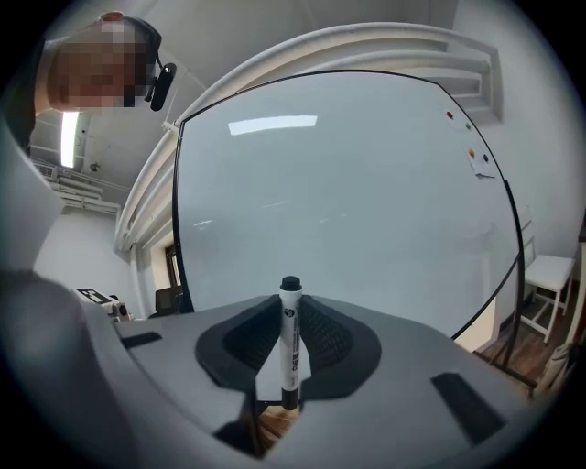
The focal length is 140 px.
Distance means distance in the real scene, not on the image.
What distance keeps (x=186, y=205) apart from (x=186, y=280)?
0.574ft

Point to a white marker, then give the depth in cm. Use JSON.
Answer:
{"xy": [289, 344], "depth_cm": 10.1}

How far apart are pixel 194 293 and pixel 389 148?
541 millimetres

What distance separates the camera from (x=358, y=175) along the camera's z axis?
9.83 inches

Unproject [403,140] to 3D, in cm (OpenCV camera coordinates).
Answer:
(27.2, -21.7, 25.0)

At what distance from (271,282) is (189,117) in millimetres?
600

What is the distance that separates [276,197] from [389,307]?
0.302m

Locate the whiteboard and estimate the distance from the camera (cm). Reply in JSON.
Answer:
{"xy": [348, 201], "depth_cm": 24.4}

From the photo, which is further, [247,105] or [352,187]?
[247,105]

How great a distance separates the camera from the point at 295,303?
0.324 feet

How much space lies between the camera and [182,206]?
0.285 m

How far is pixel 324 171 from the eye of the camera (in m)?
0.258

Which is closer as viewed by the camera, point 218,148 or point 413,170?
point 413,170

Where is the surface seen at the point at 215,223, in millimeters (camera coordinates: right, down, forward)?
(-158, -11, 266)

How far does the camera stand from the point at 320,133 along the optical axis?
273 mm

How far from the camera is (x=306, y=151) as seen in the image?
26.9 centimetres

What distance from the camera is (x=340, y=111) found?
27.9 cm

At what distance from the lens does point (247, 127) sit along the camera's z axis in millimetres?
298
